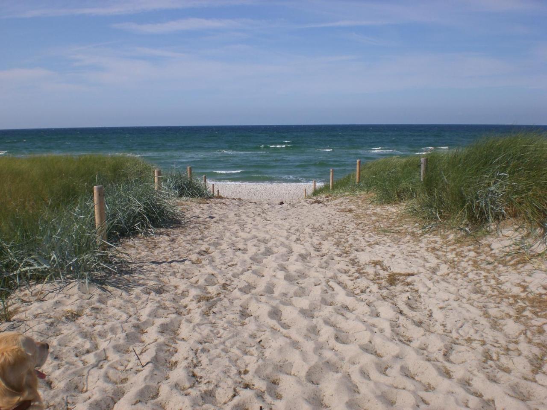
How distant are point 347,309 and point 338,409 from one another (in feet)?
5.03

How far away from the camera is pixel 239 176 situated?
25844 mm

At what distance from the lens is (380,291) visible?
4.77m

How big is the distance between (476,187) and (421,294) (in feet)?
7.83

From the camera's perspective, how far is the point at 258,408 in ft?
9.49

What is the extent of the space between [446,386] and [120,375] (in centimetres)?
228

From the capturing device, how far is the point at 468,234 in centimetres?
593

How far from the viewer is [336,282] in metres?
4.97

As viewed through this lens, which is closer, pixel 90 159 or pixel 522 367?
pixel 522 367

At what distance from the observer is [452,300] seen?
4.46m

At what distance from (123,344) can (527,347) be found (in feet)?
10.6

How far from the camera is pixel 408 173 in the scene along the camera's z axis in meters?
9.45

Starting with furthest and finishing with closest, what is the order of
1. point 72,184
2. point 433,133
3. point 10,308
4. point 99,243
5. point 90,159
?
point 433,133 → point 90,159 → point 72,184 → point 99,243 → point 10,308

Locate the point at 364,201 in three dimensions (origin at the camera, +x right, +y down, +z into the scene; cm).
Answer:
(195, -7, 963)

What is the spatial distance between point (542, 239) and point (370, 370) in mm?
3151

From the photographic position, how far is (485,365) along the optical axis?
3.37 meters

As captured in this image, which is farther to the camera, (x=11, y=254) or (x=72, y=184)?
(x=72, y=184)

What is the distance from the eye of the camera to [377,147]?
1773 inches

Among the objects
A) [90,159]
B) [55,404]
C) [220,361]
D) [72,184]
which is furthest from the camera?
[90,159]

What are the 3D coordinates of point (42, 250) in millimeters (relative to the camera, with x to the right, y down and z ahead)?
(-2425, 482, 4727)

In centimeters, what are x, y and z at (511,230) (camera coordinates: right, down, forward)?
(298, 32, 564)

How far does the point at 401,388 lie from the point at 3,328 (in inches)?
125

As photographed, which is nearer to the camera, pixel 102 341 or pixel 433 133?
pixel 102 341
